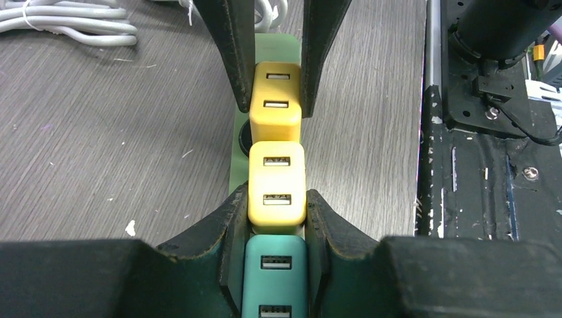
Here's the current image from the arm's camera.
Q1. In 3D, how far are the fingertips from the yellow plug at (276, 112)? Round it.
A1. 4 centimeters

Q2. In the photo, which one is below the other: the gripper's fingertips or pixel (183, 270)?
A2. pixel (183, 270)

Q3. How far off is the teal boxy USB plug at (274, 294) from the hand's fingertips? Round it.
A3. 5 centimeters

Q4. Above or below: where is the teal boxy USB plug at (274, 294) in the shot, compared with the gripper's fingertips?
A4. below

